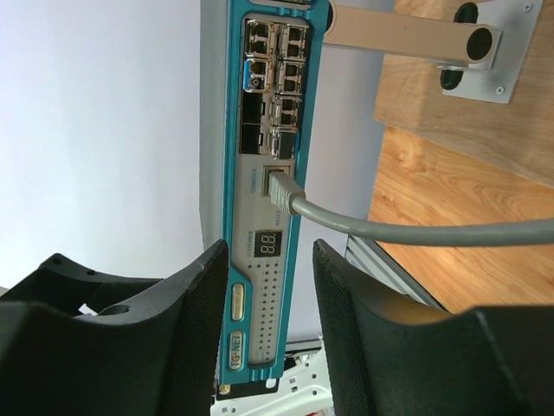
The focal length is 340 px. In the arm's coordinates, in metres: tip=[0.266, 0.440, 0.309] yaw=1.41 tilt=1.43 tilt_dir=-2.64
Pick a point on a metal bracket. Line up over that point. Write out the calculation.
Metal bracket: pixel (514, 16)
Spot straight below the gripper: right of the image
Error right in the image ≈ -0.119 m
Error up in the image ≈ 0.218 m
Image right, in the arm's axes = (cos(yaw), sin(yaw)) = (cos(1.41), sin(1.41)) = (0.160, 0.987)
Image up, in the arm's axes = (-sin(yaw), cos(yaw)) = (-0.987, 0.160)
Move = error right × image right + error up × image up = -0.119 × (0.160, 0.987) + 0.218 × (-0.987, 0.160) = (-0.234, -0.083) m
Goal = tip + move = (0.266, 0.440) + (-0.234, -0.083) = (0.032, 0.357) m
Distance to move = √((-0.234)² + (-0.083)²) = 0.248 m
Lined up to begin with (within 0.02 m)? 0.248 ≥ 0.02, so no
